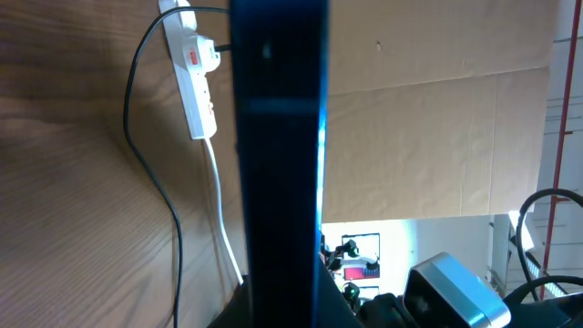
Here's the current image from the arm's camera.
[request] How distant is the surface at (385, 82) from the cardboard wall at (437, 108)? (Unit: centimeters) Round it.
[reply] Straight line: 16 centimeters.
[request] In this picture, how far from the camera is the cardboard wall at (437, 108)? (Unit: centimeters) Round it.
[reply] Looks like 81 centimeters.
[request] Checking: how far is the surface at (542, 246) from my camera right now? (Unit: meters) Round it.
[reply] The surface at (542, 246) sits about 2.69 meters away.
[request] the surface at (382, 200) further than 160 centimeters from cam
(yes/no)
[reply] No
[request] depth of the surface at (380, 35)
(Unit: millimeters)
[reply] Estimated at 783 millimeters.
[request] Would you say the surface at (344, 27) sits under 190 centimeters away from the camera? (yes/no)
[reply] Yes
